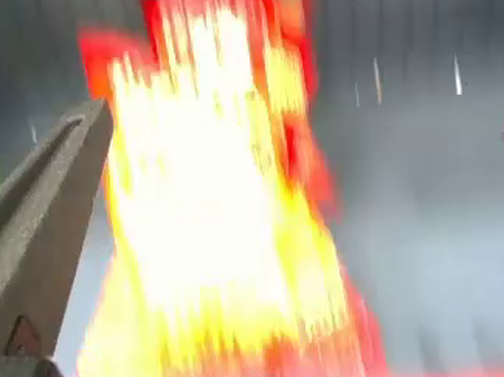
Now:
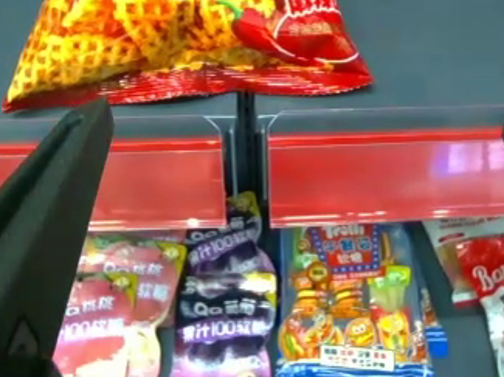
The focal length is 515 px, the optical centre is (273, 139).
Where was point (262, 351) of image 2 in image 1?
out of view
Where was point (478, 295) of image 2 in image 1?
out of view
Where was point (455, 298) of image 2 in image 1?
out of view
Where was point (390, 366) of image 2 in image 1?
out of view
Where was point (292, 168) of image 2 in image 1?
out of view
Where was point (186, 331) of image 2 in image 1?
out of view
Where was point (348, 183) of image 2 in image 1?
out of view
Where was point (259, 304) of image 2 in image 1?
out of view
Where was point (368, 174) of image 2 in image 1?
out of view
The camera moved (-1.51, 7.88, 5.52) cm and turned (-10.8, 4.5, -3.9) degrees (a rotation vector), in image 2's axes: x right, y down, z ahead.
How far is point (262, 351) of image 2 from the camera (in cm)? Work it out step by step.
In image 1: out of view, so can't triangulate
Depth ≈ 49.3 cm
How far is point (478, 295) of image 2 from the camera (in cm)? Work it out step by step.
In image 1: out of view, so can't triangulate
Depth ≈ 52.9 cm
